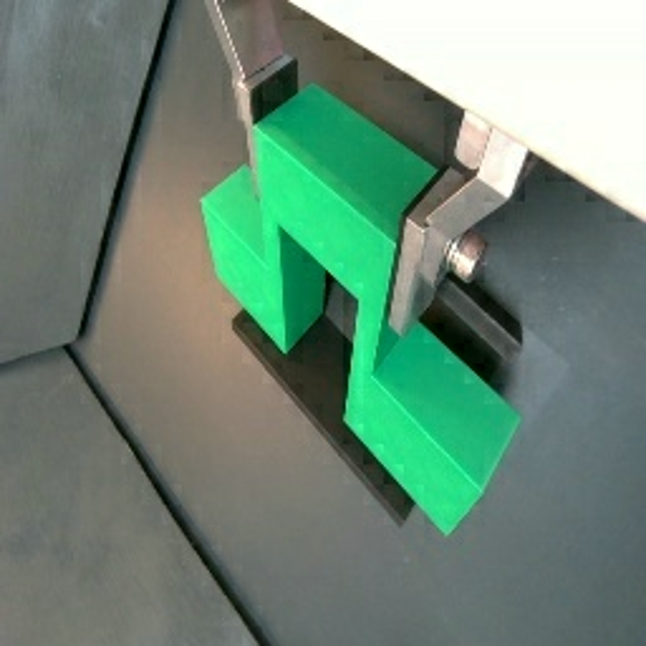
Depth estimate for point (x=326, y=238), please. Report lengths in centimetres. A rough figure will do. Approx. 14 cm
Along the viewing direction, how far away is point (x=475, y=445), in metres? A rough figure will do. Approx. 0.15 m
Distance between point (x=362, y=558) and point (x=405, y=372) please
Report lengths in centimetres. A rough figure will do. Approx. 12 cm
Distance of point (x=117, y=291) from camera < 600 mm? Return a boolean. True
